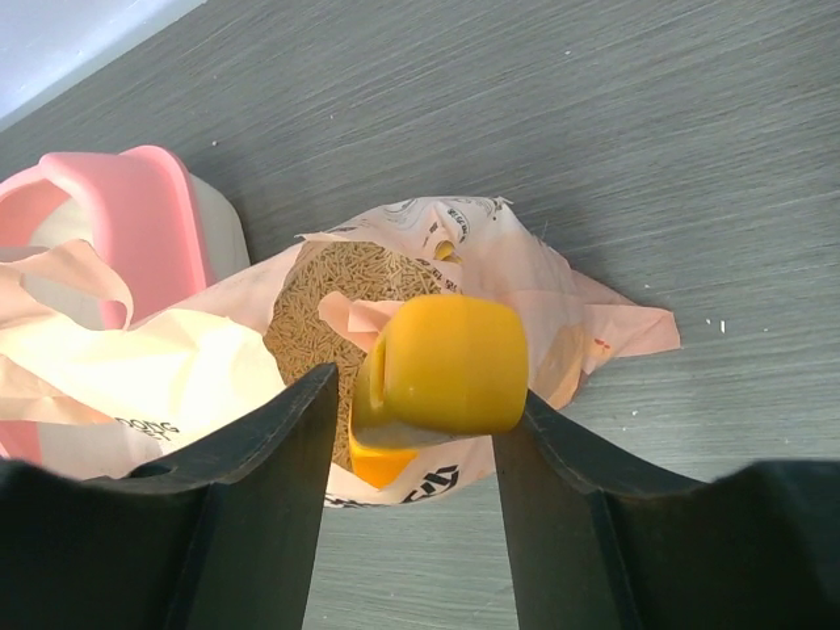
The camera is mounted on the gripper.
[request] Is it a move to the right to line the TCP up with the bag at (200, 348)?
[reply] No
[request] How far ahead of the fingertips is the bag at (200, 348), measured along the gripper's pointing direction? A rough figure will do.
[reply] 15 mm
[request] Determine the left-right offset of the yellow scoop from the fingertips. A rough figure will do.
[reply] 7 mm to the right
